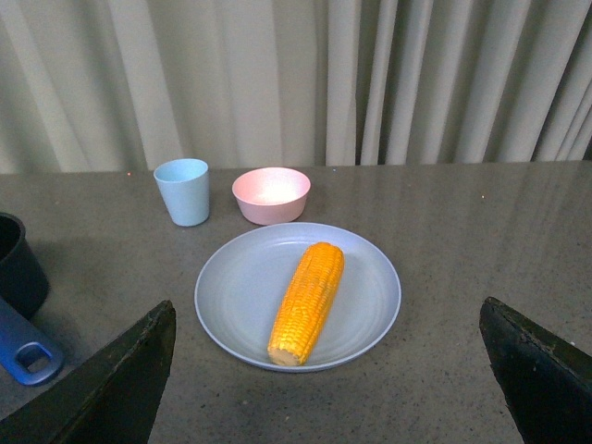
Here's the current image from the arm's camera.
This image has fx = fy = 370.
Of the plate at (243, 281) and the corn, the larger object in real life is the plate.
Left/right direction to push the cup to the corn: right.
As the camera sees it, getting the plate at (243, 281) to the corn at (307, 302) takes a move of 2.9 inches right, 0.3 inches down and 3.3 inches back.
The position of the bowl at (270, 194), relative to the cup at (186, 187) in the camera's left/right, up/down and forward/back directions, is 4.3 inches right, 0.1 inches down and 3.8 inches forward.
